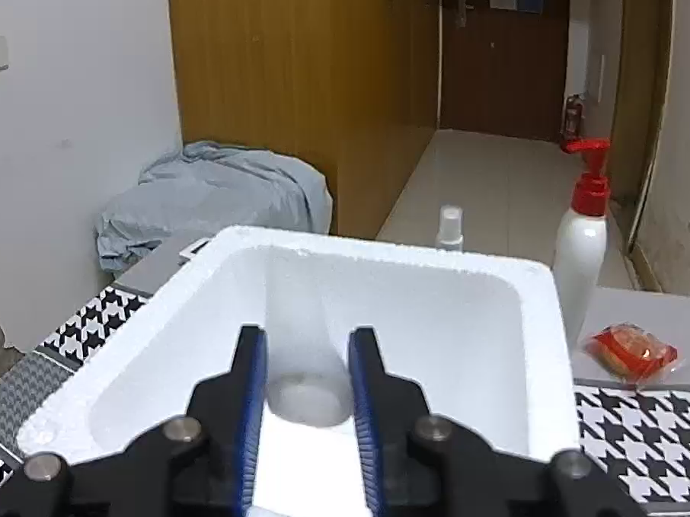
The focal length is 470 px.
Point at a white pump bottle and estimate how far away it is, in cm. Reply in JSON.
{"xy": [579, 250], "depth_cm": 28.6}
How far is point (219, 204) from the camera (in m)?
1.267
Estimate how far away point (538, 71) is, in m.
3.255
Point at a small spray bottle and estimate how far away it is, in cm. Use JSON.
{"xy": [449, 226], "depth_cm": 35.0}
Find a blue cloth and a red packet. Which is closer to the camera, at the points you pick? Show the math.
Blue cloth: at (222, 189), depth ≈ 135.3 cm
Red packet: at (633, 349), depth ≈ 32.4 cm
Depths: 32.4 < 135.3
Closer: red packet
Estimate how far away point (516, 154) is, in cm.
318.1
